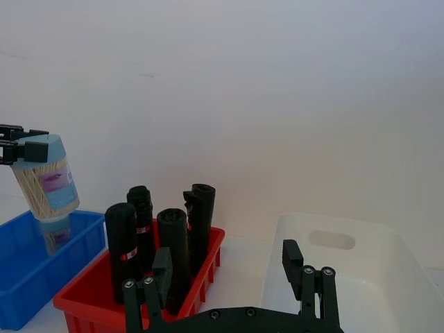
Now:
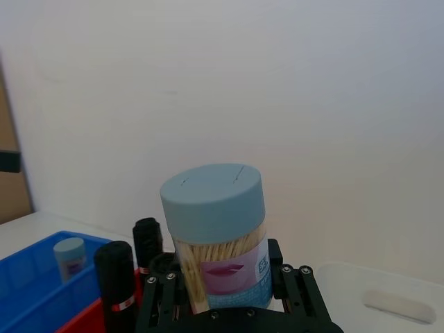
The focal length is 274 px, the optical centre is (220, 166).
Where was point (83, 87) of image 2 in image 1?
[51, 64]
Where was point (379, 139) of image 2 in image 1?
[321, 120]
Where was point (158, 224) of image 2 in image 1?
[148, 191]
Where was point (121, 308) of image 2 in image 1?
[128, 257]
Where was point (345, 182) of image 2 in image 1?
[296, 153]
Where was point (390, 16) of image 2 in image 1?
[331, 28]
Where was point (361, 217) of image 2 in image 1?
[307, 180]
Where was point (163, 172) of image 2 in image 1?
[138, 148]
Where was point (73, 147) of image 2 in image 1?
[37, 125]
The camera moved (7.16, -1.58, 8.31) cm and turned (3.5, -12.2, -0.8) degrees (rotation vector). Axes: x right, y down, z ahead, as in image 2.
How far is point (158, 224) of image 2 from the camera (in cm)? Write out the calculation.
In image 1: (148, 191)
Lens distortion: small
Without the rotation = (148, 191) rotated by (-3.5, 12.2, 0.8) degrees = (207, 206)
Disparity in x = 207 − 158 = 49 px
Pixels from centre = 207 − 220 = -13 px
Depth = (focal length × move right − pixels from centre × move ahead) ÷ disparity = (274 × 7.16 − (-13) × 8.31) ÷ 49 = (1961.84 − (-108.03)) ÷ 49 = 2069.87 ÷ 49 = 42.2 cm
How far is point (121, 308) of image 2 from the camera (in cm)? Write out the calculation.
In image 1: (128, 257)
Lens distortion: small
Without the rotation = (128, 257) rotated by (-3.5, 12.2, 0.8) degrees = (187, 270)
Disparity in x = 187 − 121 = 66 px
Pixels from centre = 187 − 220 = -33 px
Depth = (focal length × move right − pixels from centre × move ahead) ÷ disparity = (274 × 7.16 − (-33) × 8.31) ÷ 66 = (1961.84 − (-274.23)) ÷ 66 = 2236.07 ÷ 66 = 33.9 cm
